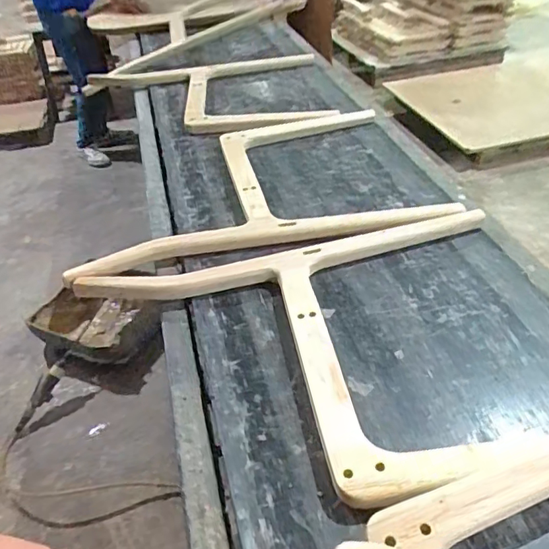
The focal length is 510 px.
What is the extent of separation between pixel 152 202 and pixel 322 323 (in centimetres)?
57.2

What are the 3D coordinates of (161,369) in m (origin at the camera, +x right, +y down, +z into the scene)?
(-0.380, 0.318, 1.703)

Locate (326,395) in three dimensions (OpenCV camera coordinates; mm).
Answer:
(72, 167, 701)

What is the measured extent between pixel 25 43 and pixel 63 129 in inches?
16.76

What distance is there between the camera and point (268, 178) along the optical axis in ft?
3.90

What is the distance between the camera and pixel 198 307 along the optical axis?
86.9 centimetres

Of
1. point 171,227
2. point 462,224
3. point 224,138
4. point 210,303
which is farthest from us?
point 224,138

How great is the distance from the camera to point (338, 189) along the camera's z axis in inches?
45.86

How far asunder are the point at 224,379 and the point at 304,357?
125 mm

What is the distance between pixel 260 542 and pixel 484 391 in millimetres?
370

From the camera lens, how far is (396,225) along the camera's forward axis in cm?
98.1

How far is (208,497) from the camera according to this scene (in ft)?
2.10

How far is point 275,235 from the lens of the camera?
100.3 centimetres

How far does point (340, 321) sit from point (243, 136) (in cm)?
67.1

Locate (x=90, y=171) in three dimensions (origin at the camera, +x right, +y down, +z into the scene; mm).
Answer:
(-955, -533, 2636)

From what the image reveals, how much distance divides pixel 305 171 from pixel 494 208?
1304 millimetres

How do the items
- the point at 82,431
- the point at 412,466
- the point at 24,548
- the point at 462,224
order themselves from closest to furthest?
1. the point at 24,548
2. the point at 412,466
3. the point at 462,224
4. the point at 82,431

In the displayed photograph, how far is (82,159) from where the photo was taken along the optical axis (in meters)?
2.66

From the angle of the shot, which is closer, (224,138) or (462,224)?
(462,224)

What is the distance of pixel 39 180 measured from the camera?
2389 mm

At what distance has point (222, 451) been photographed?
2.221 ft

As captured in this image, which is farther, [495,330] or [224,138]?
[224,138]

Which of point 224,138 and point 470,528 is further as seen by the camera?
point 224,138
